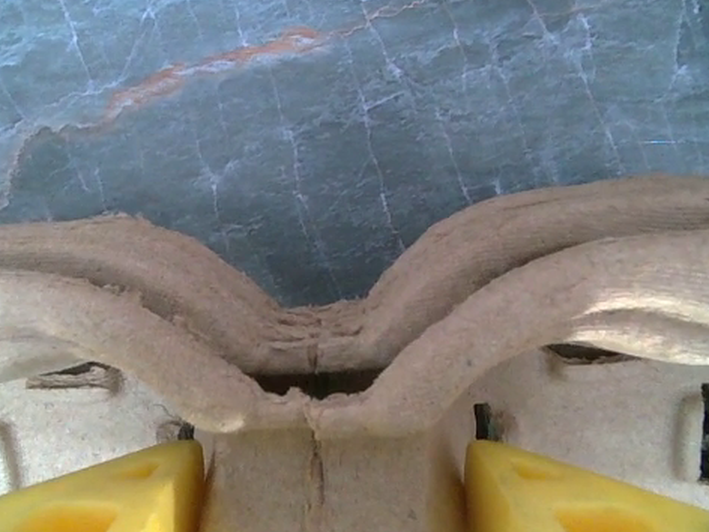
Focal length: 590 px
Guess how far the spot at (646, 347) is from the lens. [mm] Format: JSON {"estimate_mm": 75}
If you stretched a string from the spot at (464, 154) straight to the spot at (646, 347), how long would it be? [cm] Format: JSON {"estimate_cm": 7.3}
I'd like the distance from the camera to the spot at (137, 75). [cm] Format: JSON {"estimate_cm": 13.5}
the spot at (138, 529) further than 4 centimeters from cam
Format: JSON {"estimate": true}
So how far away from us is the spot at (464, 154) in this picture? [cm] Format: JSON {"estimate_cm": 13.7}
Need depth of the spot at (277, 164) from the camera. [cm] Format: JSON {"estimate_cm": 13.8}
